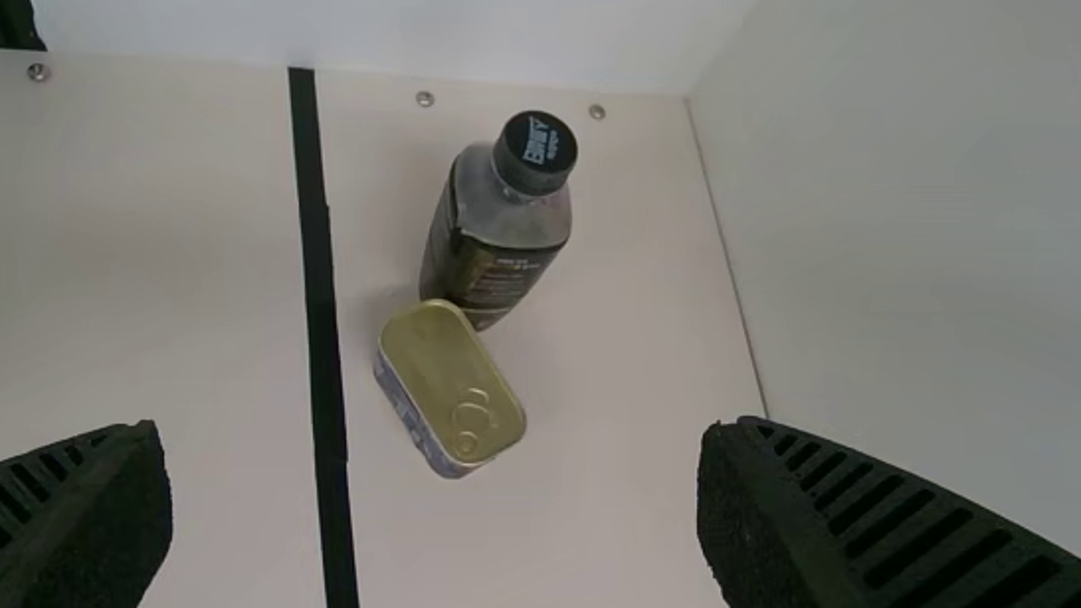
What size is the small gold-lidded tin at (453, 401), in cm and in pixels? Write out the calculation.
Real size ≈ 9.9 cm
Opposite edges: (398, 313), (488, 457)
Size in the image = √((488 - 398)² + (457 - 313)²) = 170 px
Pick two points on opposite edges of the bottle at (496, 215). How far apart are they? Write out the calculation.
Real size ≈ 7.1 cm
Opposite edges: (443, 196), (565, 241)
Size in the image = √((565 - 443)² + (241 - 196)²) = 130 px
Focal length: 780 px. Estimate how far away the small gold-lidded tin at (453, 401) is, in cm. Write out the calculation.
Distance from the camera = focal length × real size / size in the image = 780 × 9.9 / 170 = 45.4 cm
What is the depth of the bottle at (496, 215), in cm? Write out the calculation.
Distance from the camera = focal length × real size / size in the image = 780 × 7.1 / 130 = 42.6 cm
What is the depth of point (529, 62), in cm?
58.8
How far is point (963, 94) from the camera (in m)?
0.409
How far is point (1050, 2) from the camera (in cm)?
36.4
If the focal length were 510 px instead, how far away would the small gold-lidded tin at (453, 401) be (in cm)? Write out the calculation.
Distance from the camera = focal length × real size / size in the image = 510 × 9.9 / 170 = 29.7 cm
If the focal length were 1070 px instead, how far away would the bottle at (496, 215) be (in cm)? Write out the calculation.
Distance from the camera = focal length × real size / size in the image = 1070 × 7.1 / 130 = 58.4 cm
